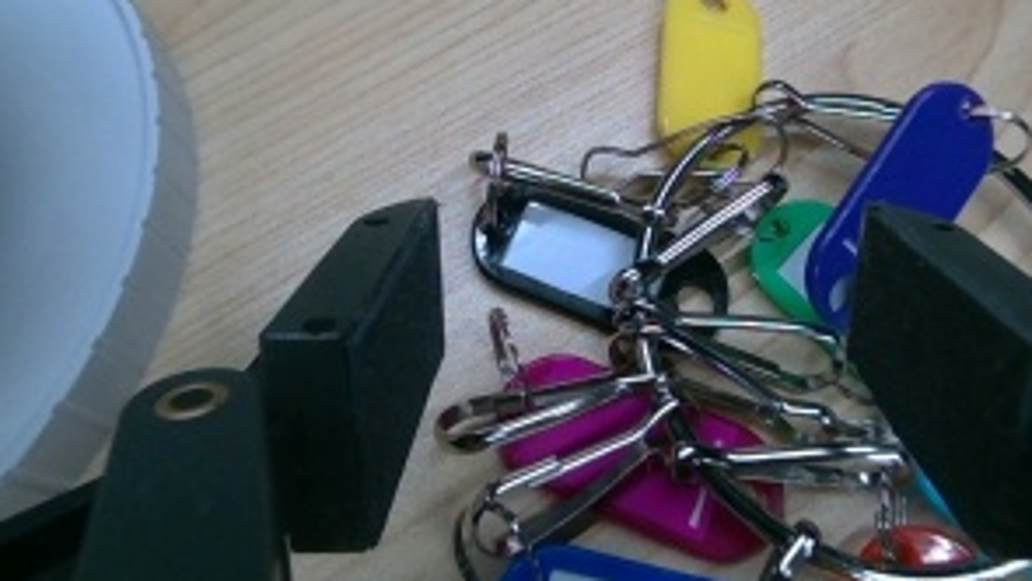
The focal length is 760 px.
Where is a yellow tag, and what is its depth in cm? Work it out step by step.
Position in the image: (711, 29)
Opposite edges: (662, 57), (760, 57)
Size in the image = 760 - 662 = 98 px
Physical size ≈ 2.1 cm
Distance from the camera = focal length × physical size / size in the image = 760 × 2.1 / 98 = 16.3 cm
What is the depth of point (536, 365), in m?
0.129
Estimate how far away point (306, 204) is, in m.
0.141
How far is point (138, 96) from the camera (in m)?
0.134
